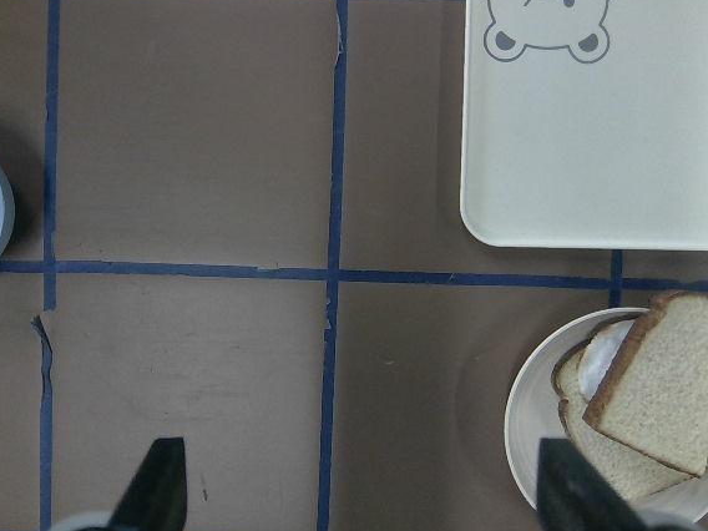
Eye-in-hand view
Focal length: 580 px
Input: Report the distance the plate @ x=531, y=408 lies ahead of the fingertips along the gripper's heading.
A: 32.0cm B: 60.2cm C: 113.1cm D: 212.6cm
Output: A
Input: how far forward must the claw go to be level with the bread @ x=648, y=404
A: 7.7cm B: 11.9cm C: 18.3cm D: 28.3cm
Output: D
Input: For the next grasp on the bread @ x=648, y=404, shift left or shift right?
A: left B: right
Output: B
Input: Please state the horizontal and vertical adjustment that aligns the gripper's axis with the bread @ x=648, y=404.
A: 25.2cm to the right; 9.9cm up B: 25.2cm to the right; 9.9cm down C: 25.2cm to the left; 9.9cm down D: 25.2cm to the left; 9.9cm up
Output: B
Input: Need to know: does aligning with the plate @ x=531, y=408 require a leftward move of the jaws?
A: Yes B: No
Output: B
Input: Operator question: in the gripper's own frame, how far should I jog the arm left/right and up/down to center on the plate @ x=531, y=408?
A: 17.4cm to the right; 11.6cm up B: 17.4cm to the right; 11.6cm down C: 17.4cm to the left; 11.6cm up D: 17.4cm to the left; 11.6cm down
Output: B
